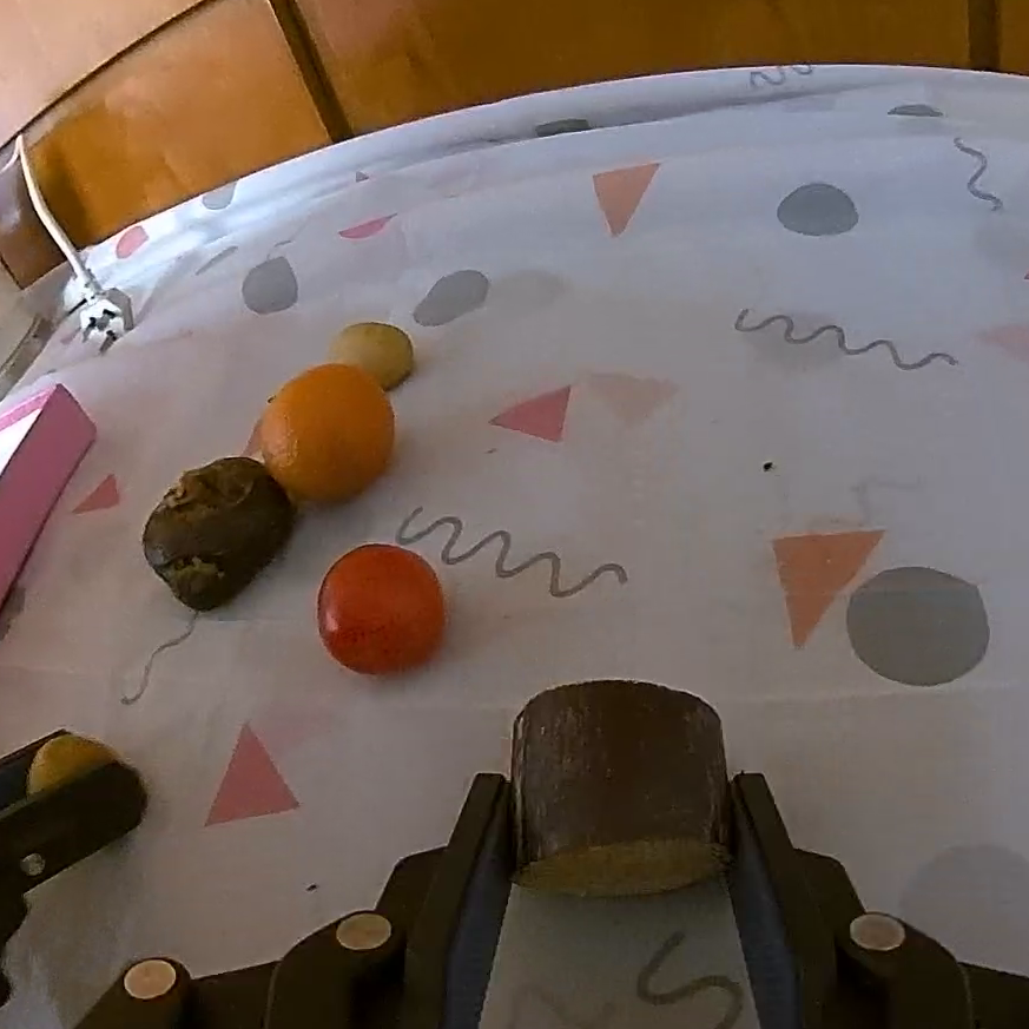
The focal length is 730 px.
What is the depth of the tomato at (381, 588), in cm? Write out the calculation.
True size: about 2.8 cm
Endpoints: (381, 543), (381, 673)
Size in the image = 673 - 543 = 130 px
Depth = focal length * true size / size in the image = 730 * 2.8 / 130 = 15.7 cm
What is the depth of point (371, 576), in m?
0.147
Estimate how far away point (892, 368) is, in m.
0.185
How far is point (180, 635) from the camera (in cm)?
17.7
